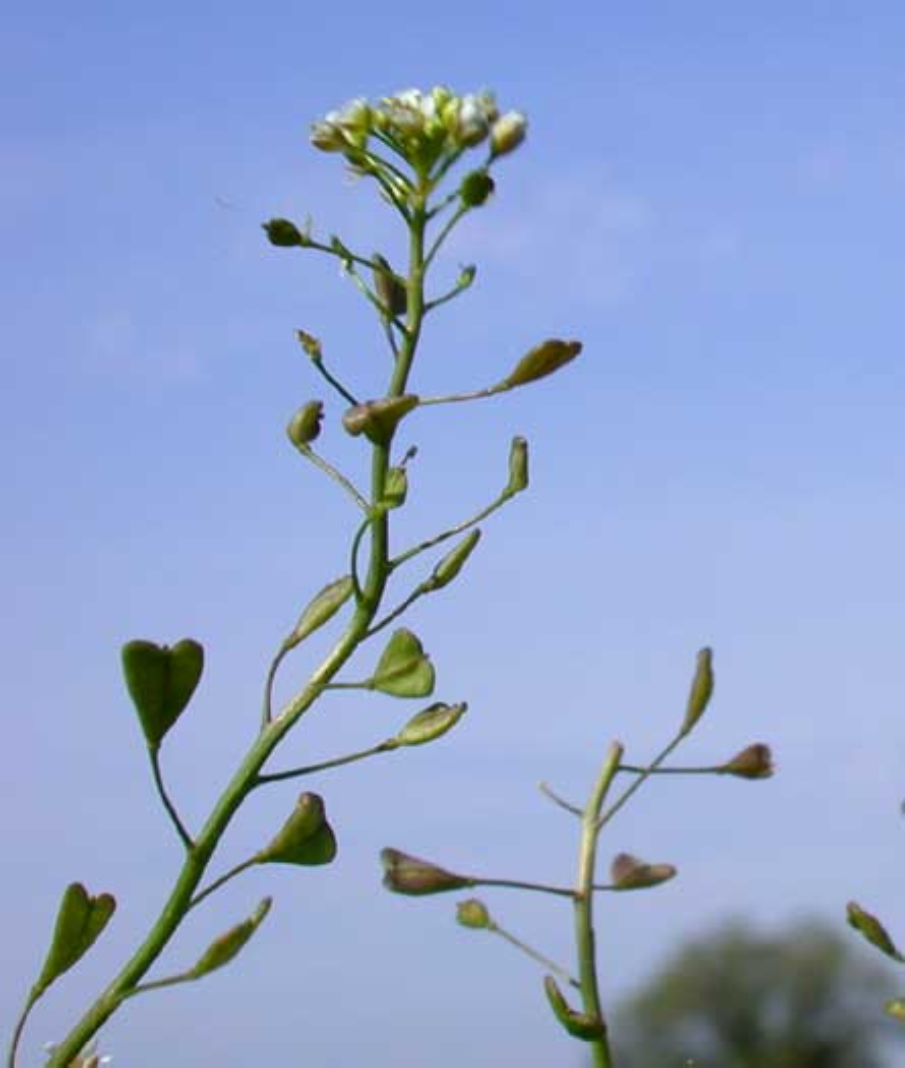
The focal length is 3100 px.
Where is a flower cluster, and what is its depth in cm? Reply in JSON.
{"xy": [419, 127], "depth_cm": 18.9}
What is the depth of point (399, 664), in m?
0.180
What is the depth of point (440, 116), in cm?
18.9
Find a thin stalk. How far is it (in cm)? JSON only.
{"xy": [328, 763], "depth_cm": 17.4}
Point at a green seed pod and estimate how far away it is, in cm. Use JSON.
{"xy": [74, 932], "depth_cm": 17.6}
